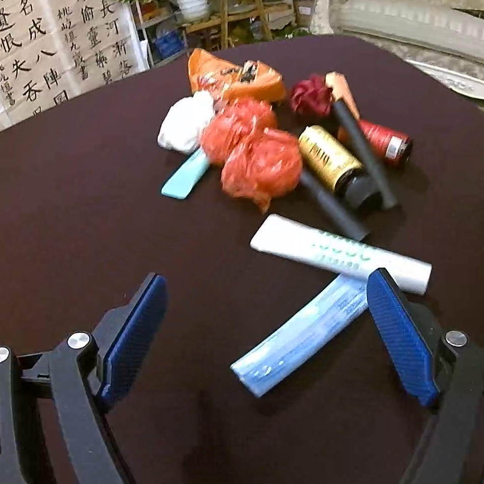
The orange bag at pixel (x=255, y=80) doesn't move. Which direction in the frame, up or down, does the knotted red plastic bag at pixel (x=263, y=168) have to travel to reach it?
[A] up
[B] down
A
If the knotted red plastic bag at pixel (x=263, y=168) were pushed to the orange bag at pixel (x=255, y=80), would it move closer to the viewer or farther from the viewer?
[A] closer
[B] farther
B
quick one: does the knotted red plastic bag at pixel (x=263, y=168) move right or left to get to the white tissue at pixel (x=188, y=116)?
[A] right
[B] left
B
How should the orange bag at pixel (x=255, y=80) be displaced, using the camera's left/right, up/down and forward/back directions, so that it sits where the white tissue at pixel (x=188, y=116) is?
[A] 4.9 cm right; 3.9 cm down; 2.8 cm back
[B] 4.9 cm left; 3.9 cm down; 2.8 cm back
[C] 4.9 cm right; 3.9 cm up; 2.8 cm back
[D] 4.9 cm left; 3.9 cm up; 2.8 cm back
B
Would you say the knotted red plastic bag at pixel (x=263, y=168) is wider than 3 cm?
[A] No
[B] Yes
B
